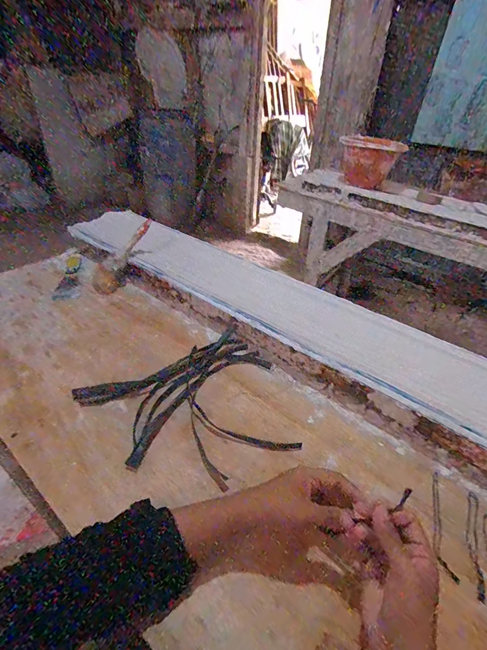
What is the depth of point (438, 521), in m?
0.39
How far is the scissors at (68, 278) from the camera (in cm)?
76.6
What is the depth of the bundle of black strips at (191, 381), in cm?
48.7
